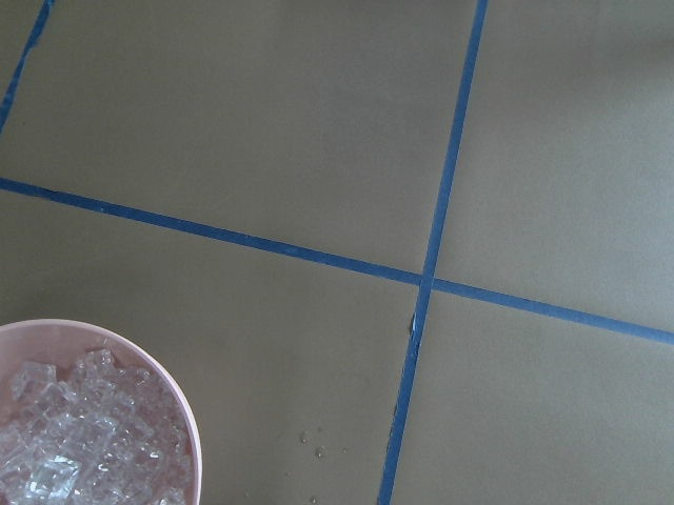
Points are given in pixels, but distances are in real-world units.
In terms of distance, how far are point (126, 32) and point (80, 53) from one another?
1.83 inches

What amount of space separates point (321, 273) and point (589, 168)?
26.6 cm

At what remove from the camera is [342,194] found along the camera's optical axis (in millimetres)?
435

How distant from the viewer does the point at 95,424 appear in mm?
346

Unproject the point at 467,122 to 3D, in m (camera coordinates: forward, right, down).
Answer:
(0.454, 0.120, -0.120)

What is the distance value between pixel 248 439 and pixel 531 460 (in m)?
0.23

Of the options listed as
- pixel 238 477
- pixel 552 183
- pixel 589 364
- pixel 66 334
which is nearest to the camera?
pixel 66 334

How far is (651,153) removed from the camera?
457mm

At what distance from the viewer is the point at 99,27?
1.493ft

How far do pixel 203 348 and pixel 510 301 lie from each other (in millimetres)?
265

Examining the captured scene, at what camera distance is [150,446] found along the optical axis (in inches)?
13.85

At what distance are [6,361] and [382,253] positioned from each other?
0.30 metres

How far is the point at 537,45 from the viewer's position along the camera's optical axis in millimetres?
472

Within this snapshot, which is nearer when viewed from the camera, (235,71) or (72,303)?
(72,303)

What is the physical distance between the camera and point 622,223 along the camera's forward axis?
442 millimetres

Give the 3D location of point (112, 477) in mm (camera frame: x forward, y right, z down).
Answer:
(339, -158, 158)

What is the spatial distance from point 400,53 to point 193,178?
0.23 metres

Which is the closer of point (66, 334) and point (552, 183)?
point (66, 334)

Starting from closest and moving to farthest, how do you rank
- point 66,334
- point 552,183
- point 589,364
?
point 66,334
point 589,364
point 552,183

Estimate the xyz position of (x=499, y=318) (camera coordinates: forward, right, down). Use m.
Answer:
(0.421, 0.139, 0.058)

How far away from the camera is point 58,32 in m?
0.45

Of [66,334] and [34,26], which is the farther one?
[34,26]

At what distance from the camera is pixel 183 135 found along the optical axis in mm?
439
